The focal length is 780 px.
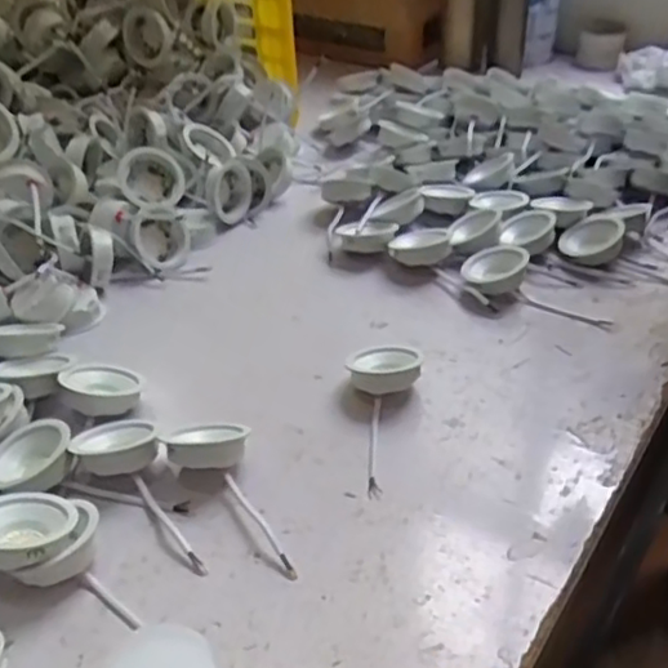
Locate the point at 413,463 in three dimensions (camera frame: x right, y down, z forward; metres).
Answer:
(0.065, 0.106, 0.621)

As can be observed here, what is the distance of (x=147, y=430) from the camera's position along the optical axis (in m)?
0.645

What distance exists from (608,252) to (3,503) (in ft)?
2.122

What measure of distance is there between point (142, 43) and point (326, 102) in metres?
0.298

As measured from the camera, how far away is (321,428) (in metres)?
0.670

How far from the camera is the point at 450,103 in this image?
1.180 metres

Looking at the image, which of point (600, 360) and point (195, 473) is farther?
point (600, 360)

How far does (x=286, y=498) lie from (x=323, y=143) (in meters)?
0.704

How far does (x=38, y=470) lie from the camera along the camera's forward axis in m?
0.626

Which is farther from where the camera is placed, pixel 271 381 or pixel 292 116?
pixel 292 116

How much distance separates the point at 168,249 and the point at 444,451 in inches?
17.40

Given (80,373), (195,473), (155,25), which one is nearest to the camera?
(195,473)

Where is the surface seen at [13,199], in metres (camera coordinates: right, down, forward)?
(-0.328, -0.136, 0.839)

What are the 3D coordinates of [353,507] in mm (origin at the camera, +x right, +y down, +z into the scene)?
(16, 135, 592)

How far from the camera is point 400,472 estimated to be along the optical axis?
61.3 cm

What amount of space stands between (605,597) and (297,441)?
78.9cm

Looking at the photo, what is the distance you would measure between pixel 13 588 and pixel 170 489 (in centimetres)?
13.1

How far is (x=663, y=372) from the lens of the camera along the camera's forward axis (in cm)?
71.5

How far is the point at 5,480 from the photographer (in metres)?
0.608

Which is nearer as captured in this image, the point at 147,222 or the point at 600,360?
the point at 600,360

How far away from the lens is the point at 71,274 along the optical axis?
81.8cm

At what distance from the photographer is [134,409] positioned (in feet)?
2.266

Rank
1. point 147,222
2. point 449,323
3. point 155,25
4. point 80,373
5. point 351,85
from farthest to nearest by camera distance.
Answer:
point 351,85, point 155,25, point 147,222, point 449,323, point 80,373
